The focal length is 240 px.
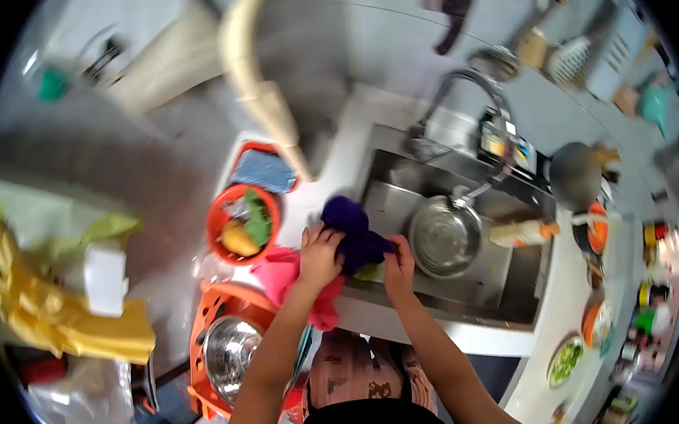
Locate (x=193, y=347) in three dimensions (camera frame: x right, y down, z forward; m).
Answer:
(-0.424, 0.390, 0.508)

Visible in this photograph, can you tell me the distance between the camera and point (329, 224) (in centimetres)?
52.2

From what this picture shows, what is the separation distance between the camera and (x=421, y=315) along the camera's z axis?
358 millimetres

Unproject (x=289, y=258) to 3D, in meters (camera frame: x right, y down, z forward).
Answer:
(-0.112, 0.104, 0.521)

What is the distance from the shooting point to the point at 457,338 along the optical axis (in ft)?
1.639

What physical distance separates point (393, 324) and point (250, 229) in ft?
1.352

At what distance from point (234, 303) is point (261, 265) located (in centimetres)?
25.6

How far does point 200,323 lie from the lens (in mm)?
536

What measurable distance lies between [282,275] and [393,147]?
0.422 metres

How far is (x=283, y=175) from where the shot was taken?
1.752ft

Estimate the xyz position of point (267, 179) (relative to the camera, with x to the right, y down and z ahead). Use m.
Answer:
(-0.164, -0.076, 0.524)

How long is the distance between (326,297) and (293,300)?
14.0cm

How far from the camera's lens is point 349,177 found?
0.605 metres

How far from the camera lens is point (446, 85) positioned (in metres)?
0.343

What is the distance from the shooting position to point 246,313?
64.8 cm

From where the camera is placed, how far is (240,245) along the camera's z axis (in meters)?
0.503

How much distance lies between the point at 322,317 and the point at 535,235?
0.634 meters
